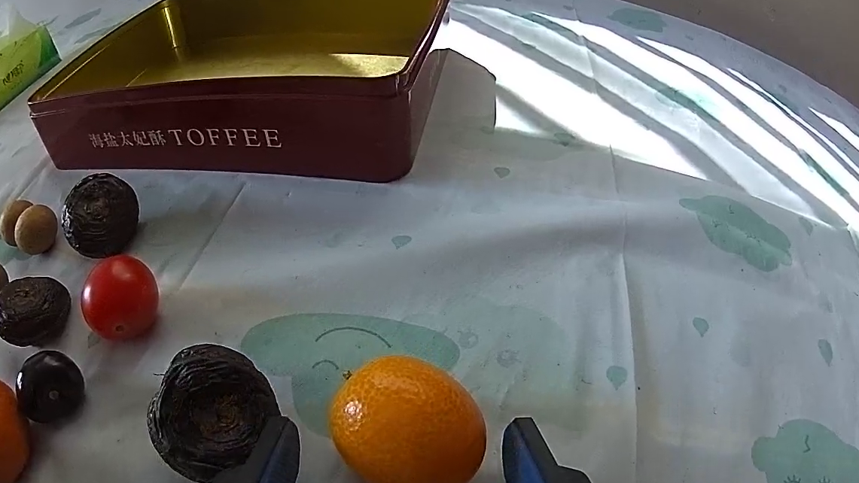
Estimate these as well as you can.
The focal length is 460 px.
**Toward the dark fruit @ column 211, row 407: must the small orange @ column 408, row 427 shift left or right in the frame?**
left

**Hey, quick question: would the small orange @ column 408, row 427 be too wide for the gripper if the fingers open to 0.7 inches? Yes or no?**
yes

